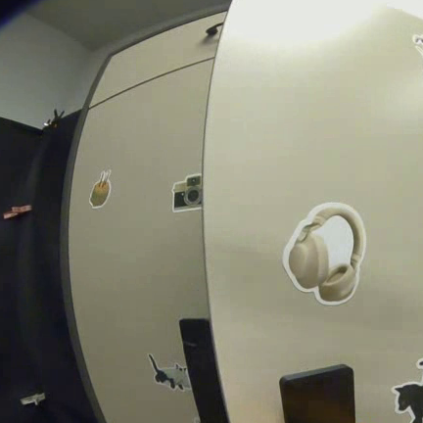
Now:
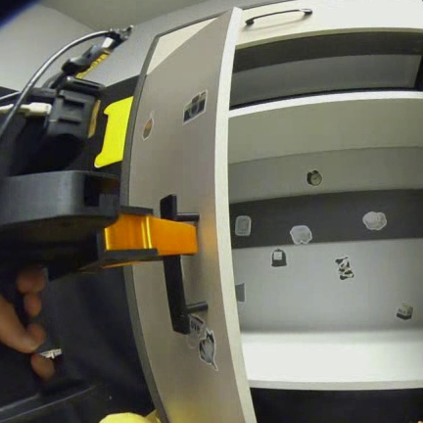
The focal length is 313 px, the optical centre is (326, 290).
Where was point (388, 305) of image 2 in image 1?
hidden
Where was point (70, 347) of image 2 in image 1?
[53, 388]
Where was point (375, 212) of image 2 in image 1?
hidden
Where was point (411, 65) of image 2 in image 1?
hidden
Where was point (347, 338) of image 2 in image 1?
hidden
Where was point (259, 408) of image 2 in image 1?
out of view
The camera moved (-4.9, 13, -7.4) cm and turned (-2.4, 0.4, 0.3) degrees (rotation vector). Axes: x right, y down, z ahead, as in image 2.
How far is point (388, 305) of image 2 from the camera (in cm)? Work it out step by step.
Same point in image 1: hidden, so can't triangulate
Depth by eye ≈ 67.7 cm
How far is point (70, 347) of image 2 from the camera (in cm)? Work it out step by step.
Same point in image 1: (53, 388)
Lens distortion: too large to triangulate
Depth by eye ≈ 79.5 cm
